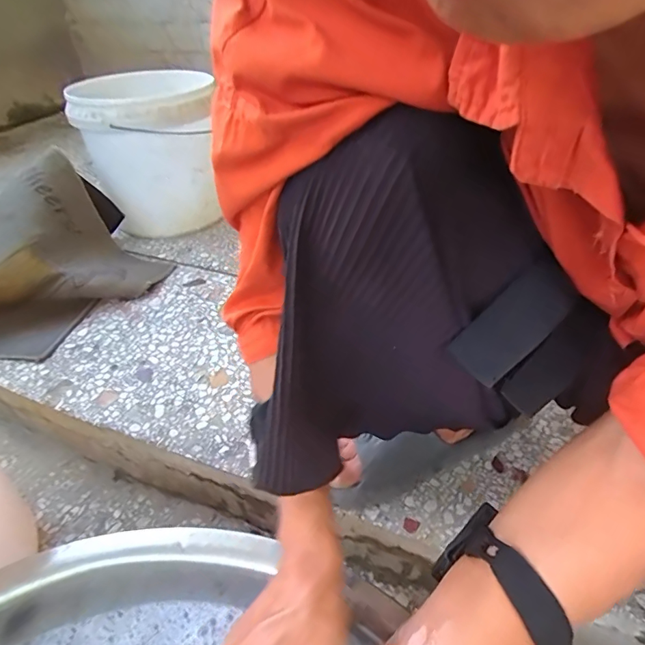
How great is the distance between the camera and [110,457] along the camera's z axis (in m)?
0.61

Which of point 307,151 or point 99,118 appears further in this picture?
point 99,118

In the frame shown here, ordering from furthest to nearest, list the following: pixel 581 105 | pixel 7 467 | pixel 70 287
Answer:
1. pixel 70 287
2. pixel 7 467
3. pixel 581 105

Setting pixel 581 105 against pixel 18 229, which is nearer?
pixel 581 105

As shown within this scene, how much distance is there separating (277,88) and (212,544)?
15.17 inches

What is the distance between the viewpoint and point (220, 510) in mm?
585

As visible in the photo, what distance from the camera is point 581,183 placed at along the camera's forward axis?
17.1 centimetres

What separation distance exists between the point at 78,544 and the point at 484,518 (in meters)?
0.36

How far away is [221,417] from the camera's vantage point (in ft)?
1.90

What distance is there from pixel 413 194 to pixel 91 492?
62.5 centimetres

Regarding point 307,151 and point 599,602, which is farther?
point 599,602

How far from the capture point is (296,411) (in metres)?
0.27

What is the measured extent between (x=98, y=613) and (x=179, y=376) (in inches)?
11.55

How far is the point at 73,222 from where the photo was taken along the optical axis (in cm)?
81.6

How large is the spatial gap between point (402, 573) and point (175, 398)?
362 mm

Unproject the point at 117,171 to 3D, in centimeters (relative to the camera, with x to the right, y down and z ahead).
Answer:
(-40.8, -29.9, 87.3)

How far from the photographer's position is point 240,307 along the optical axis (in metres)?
0.33

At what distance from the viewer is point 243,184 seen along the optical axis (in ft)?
0.83

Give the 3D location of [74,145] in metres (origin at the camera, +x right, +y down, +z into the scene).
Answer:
(-0.833, -0.595, 1.473)

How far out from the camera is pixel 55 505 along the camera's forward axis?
598 millimetres

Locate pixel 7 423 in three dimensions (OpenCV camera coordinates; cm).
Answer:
(-49.2, 15.8, 68.7)

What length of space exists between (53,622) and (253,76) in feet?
1.64

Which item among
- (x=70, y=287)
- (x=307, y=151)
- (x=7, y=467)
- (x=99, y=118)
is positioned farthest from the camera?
(x=99, y=118)
